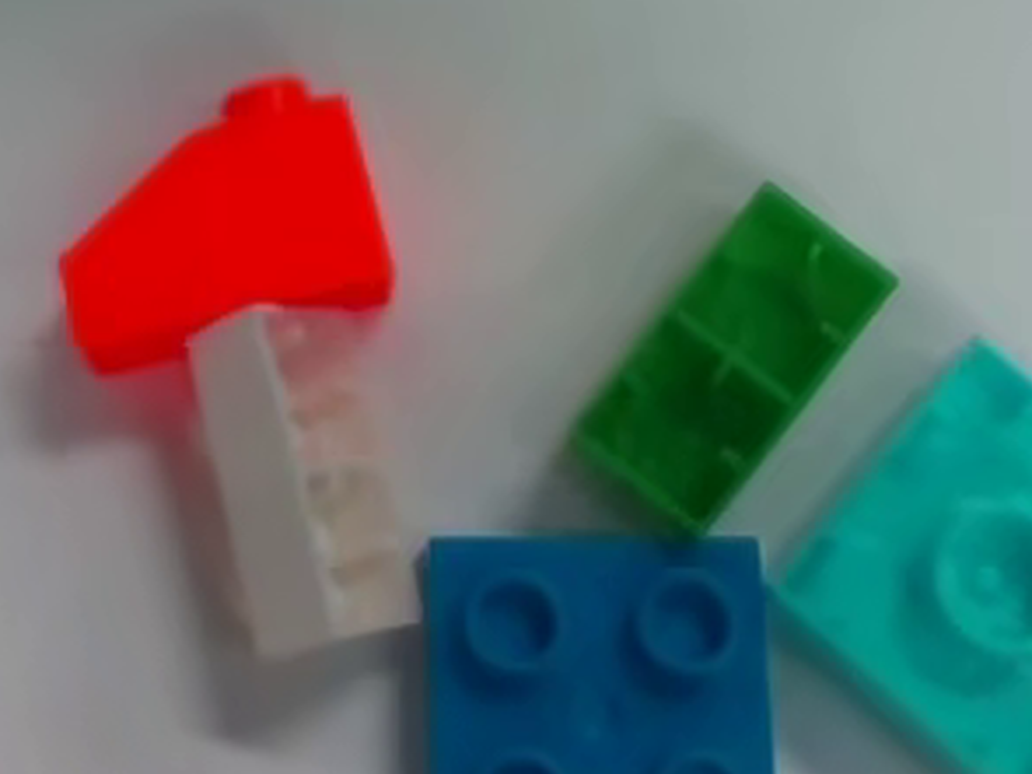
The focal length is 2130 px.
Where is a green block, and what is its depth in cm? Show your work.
Pixel: (767, 313)
Endpoints: (629, 491), (831, 232)
Apparent span = sqrt((831 - 629)**2 + (491 - 232)**2) = 328 px
Actual span ~ 3.2 cm
Distance from the camera = focal length * actual span / apparent span = 2130 * 3.2 / 328 = 20.8 cm
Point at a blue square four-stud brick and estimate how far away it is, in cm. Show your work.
Pixel: (596, 663)
Endpoints: (428, 712), (767, 712)
Apparent span = 767 - 428 = 339 px
Actual span ~ 3.1 cm
Distance from the camera = focal length * actual span / apparent span = 2130 * 3.1 / 339 = 19.5 cm
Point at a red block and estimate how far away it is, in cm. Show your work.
Pixel: (257, 215)
Endpoints: (59, 262), (367, 180)
Apparent span = sqrt((367 - 59)**2 + (262 - 180)**2) = 319 px
Actual span ~ 3.1 cm
Distance from the camera = focal length * actual span / apparent span = 2130 * 3.1 / 319 = 20.7 cm
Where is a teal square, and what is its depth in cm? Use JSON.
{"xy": [1002, 583], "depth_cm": 19.6}
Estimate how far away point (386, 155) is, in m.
0.220
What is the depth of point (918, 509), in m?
0.198
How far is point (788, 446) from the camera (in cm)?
21.0
